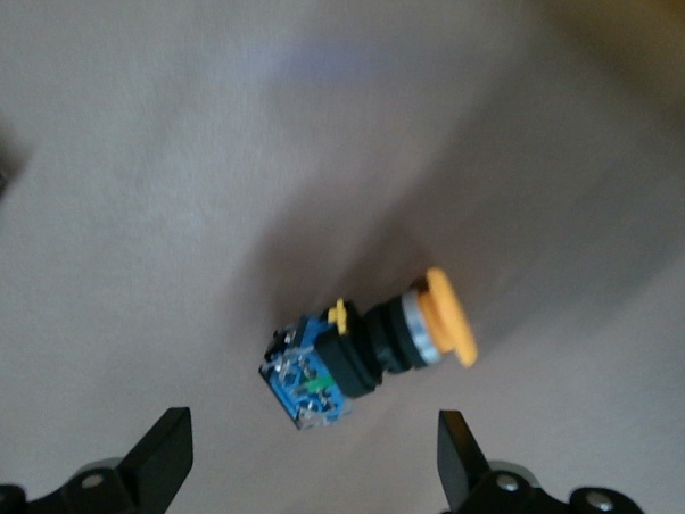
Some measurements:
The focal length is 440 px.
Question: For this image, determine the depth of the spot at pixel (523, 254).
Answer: 7 inches

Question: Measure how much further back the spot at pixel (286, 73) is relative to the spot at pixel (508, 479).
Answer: 2 inches

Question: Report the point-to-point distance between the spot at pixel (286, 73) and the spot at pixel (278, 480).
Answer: 8 inches

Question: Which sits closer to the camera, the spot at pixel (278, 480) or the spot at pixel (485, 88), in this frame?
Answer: the spot at pixel (485, 88)

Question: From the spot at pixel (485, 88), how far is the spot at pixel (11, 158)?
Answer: 7 inches

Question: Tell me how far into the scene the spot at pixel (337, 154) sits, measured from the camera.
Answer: 6 inches

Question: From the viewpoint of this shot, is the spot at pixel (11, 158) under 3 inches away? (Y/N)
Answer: N

